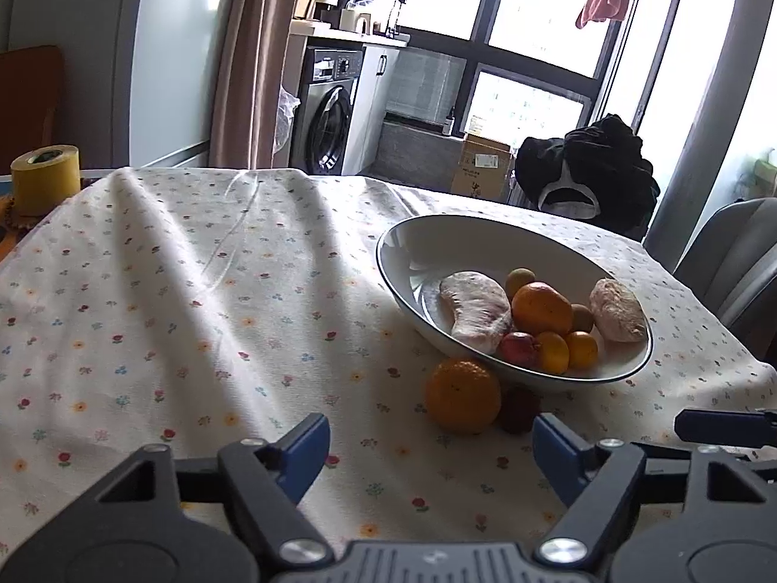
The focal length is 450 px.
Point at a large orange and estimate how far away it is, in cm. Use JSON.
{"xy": [463, 395], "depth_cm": 21.7}
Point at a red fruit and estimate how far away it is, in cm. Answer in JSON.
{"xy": [520, 349], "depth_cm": 26.8}
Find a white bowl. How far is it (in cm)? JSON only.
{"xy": [424, 249], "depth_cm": 34.5}
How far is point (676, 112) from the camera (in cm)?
141.6
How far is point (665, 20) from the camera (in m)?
1.478
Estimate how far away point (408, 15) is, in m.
2.424
